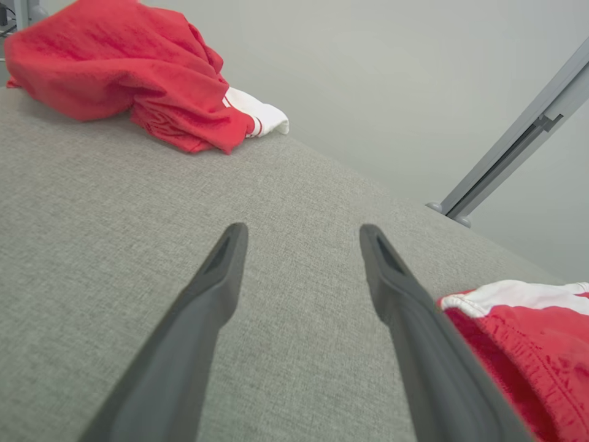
Query: Which is closer to the camera if you compare the spot at pixel [279, 102] and the spot at pixel [124, 219]?
Result: the spot at pixel [124, 219]
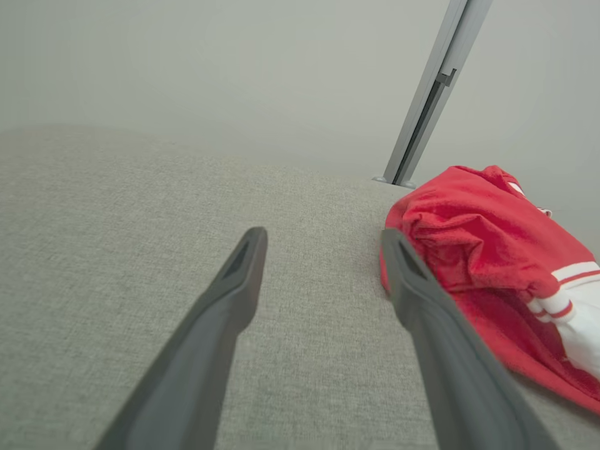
Query: Which is closer to the camera if you compare the spot at pixel [459, 226] and the spot at pixel [99, 374]?
Result: the spot at pixel [99, 374]
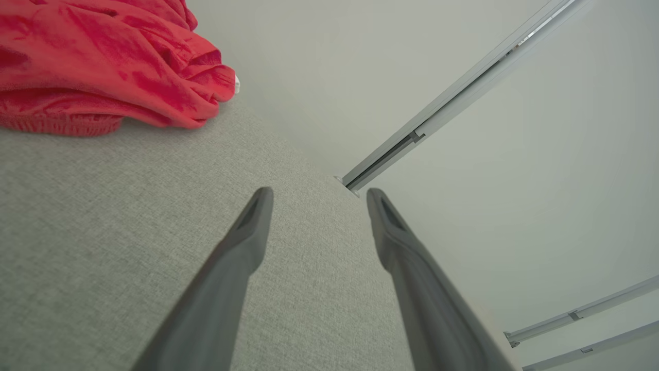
Query: Which is closer to the camera if you compare the spot at pixel [191, 231] and the spot at pixel [172, 297]?
Result: the spot at pixel [172, 297]
